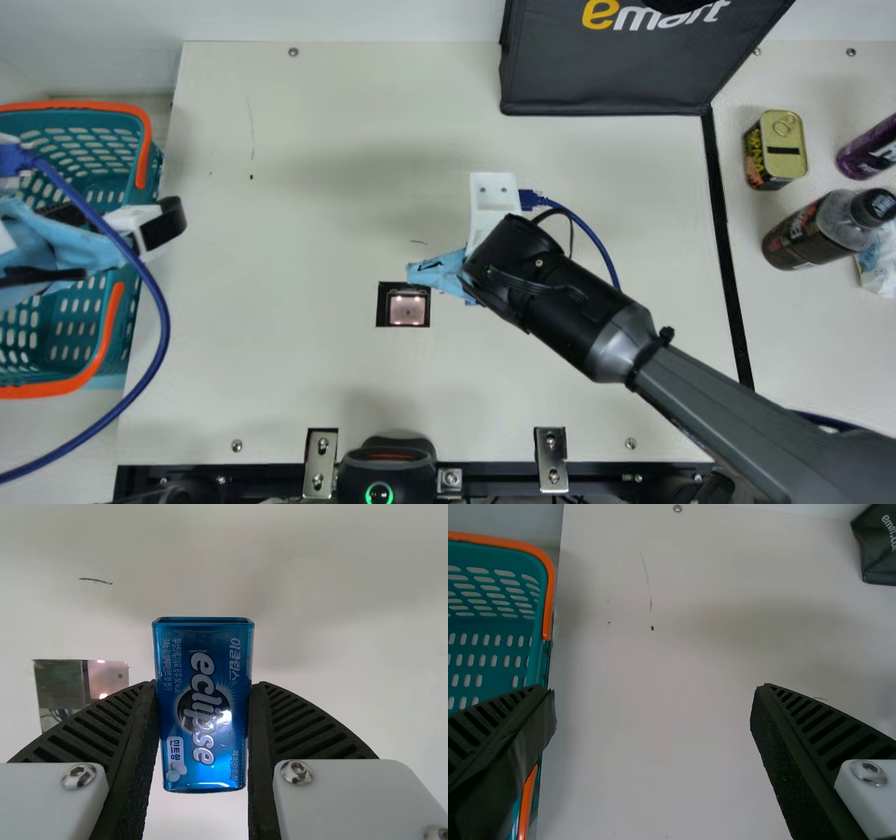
The blue box seen at [203, 704] has a depth from the camera of 10.9 centimeters.
The range from the camera to the scanner seen at [67, 687] is 20.7 centimeters.
The estimated depth of pixel [181, 829] from the camera is 22.9 centimeters.
The camera sees pixel [40, 772] at a depth of 6.2 centimeters.
Pixel [169, 626] appears at a camera distance of 10.1 centimeters.
Measured from the camera, the farther of pixel [373, 779] and pixel [423, 681] is pixel [423, 681].
